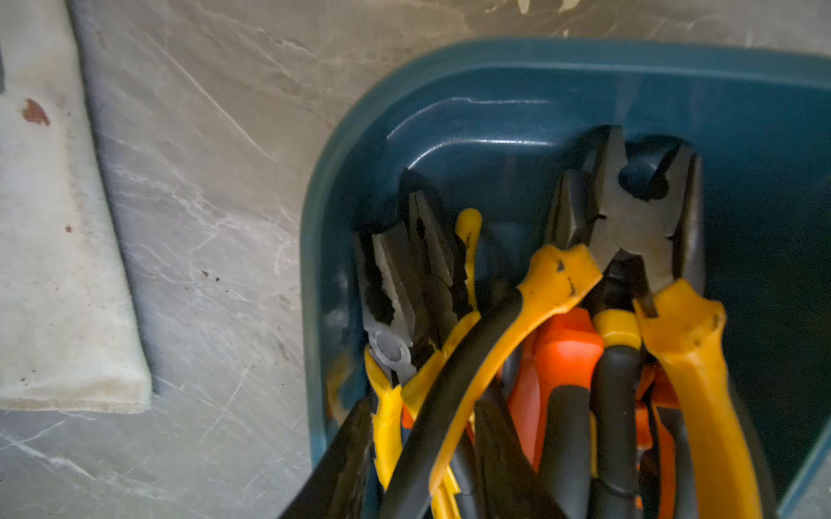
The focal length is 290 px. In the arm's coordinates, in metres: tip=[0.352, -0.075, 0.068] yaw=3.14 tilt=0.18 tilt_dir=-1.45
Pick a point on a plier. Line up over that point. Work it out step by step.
Plier: at (633, 233)
Going straight down, the gripper lands at: (419, 379)
Error right in the picture ≈ 0.077 m
Error up in the picture ≈ 0.051 m
Picture right, in the arm's axes = (cos(yaw), sin(yaw)) = (cos(3.14), sin(3.14)) = (-1.000, 0.002)
Picture up, in the arm's axes = (-sin(yaw), cos(yaw)) = (-0.002, -1.000)
Move = error right * picture right + error up * picture up = 0.077 * (-1.000, 0.002) + 0.051 * (-0.002, -1.000) = (-0.077, -0.051) m
Goal = tip + move = (0.352, -0.075) + (-0.077, -0.051) = (0.275, -0.126) m
Length of the move = sqrt((-0.077)^2 + (-0.051)^2) = 0.092 m
Lined up already (within 0.02 m)? 0.092 >= 0.02, so no
